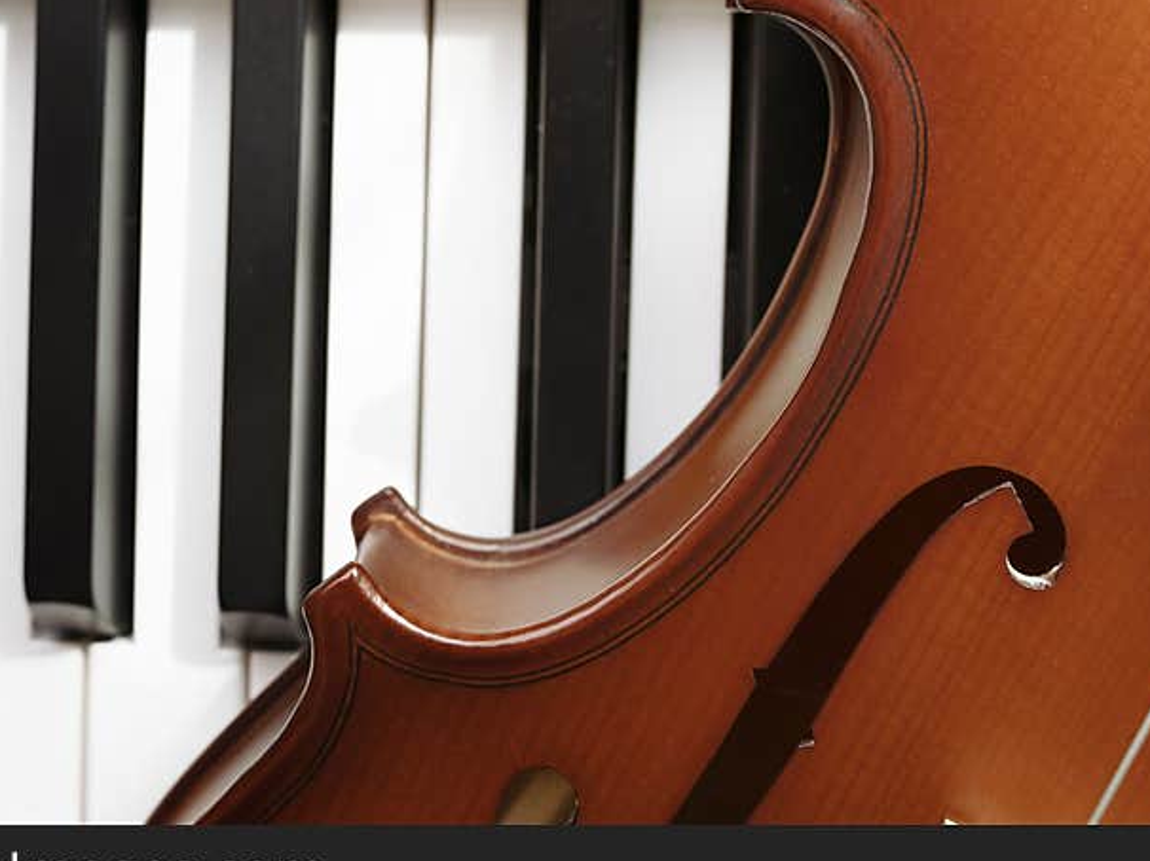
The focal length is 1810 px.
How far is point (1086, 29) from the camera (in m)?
0.205
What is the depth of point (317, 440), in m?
0.254
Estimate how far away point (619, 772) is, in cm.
20.9
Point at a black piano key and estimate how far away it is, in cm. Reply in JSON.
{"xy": [278, 296], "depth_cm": 24.7}
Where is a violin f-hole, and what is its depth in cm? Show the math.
Pixel: (849, 624)
Opposite edges: (674, 818), (1016, 473)
Size in the image = √((1016 − 674)² + (818 − 473)²) = 486 px
Real size ≈ 5.6 cm
Depth = focal length × real size / size in the image = 1810 × 5.6 / 486 = 20.9 cm
